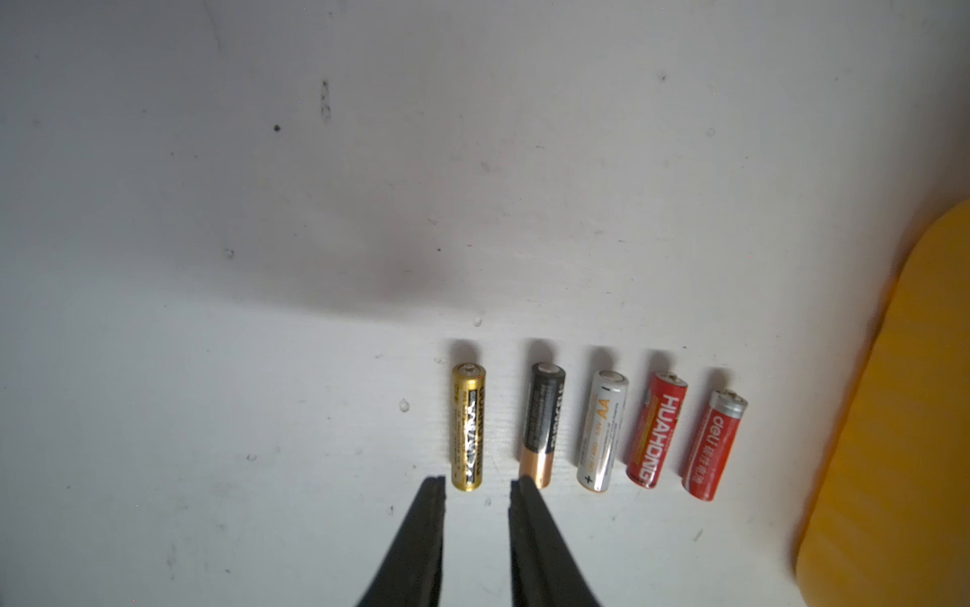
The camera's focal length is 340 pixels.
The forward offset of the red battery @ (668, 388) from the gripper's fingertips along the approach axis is 5 centimeters.
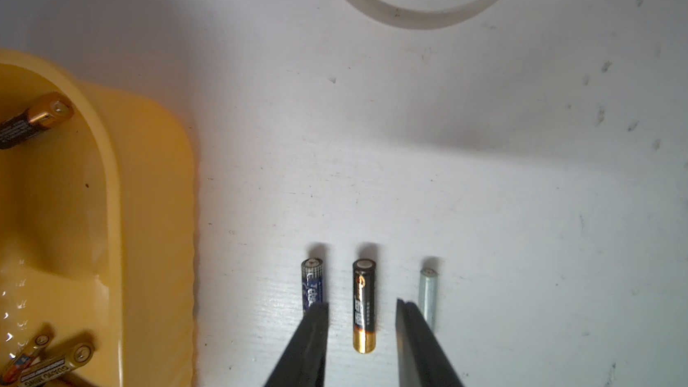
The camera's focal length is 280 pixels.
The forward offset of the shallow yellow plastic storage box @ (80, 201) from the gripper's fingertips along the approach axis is 9 centimeters.
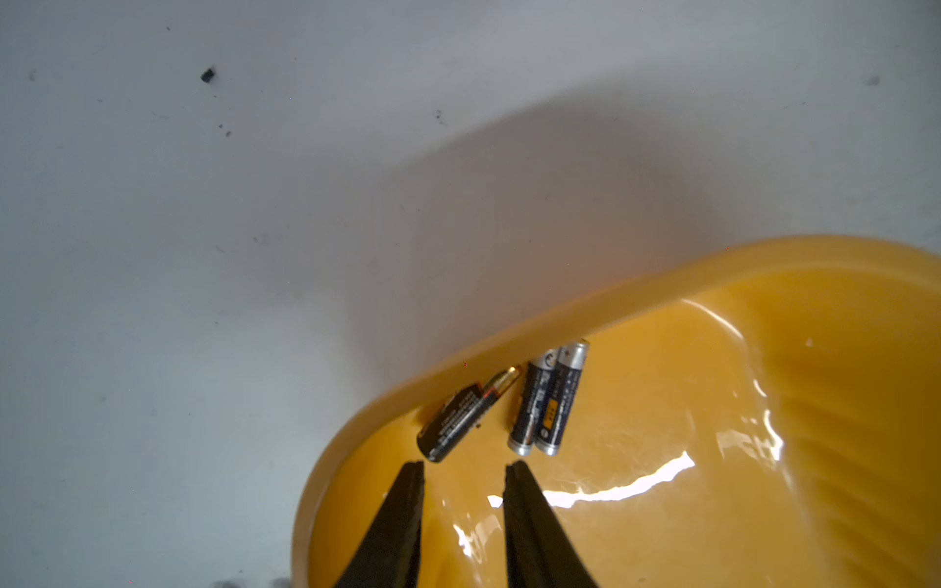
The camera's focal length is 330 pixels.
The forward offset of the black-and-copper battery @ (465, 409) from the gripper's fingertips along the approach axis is 3 centimeters.
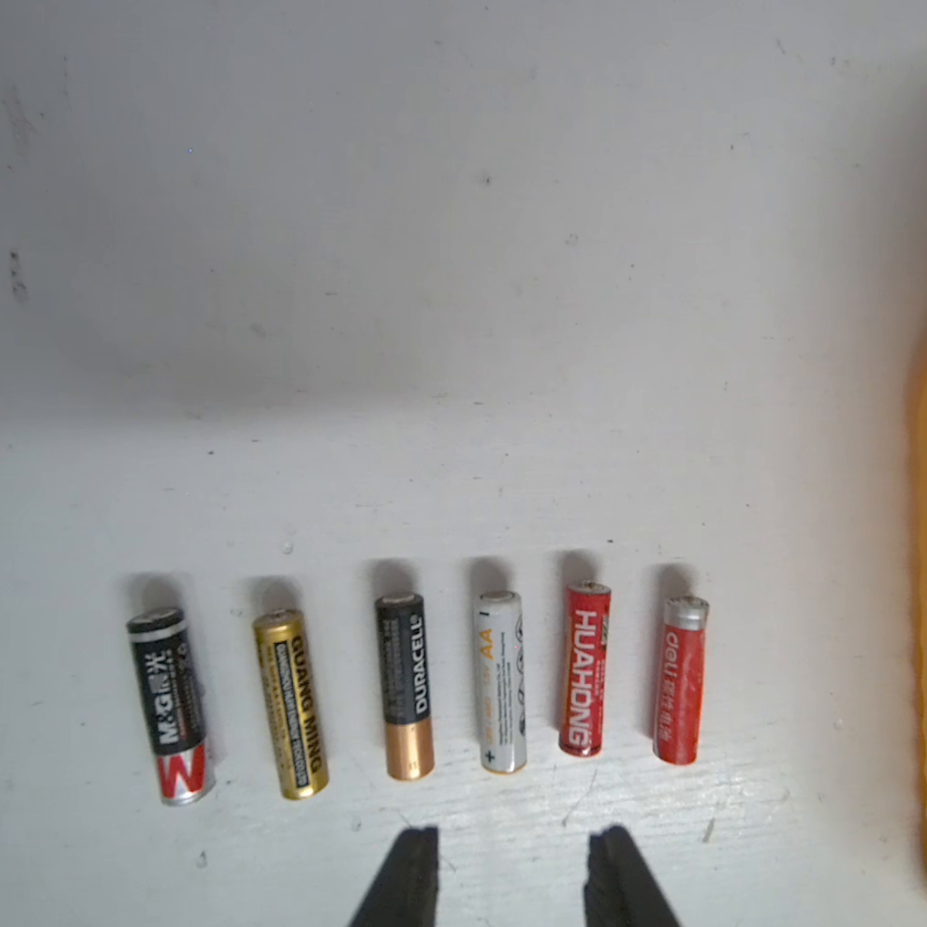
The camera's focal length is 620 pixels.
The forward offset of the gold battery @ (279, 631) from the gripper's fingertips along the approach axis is 7 centimeters.
